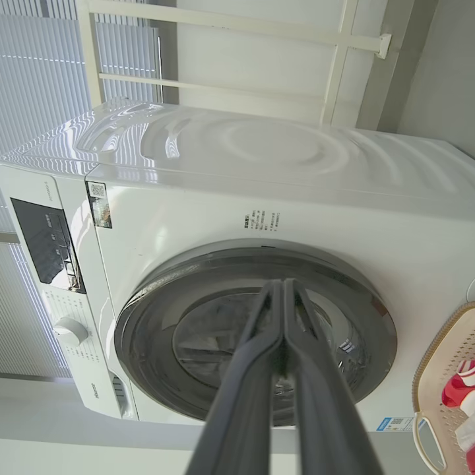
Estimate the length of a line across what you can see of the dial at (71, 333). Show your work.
Physical size ≈ 5.6 cm
Edges: (58, 319), (80, 343)
Size in the image = √((80 − 58)² + (343 − 319)²) = 33 px
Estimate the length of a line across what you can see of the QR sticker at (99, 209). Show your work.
Physical size ≈ 6.3 cm
Edges: (95, 182), (102, 227)
Size in the image = √((102 − 95)² + (227 − 182)²) = 46 px
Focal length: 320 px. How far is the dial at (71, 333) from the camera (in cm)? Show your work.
Depth = focal length × physical size ÷ size in the image = 320 × 5.6 ÷ 33 = 54.3 cm
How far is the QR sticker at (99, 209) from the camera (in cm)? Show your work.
Depth = focal length × physical size ÷ size in the image = 320 × 6.3 ÷ 46 = 43.8 cm
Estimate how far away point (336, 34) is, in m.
1.097
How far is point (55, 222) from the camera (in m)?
0.458
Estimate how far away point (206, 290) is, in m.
0.493
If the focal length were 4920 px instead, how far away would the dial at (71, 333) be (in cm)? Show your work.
Depth = focal length × physical size ÷ size in the image = 4920 × 5.6 ÷ 33 = 834.9 cm
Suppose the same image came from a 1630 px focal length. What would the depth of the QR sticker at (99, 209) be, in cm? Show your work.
Depth = focal length × physical size ÷ size in the image = 1630 × 6.3 ÷ 46 = 223.2 cm
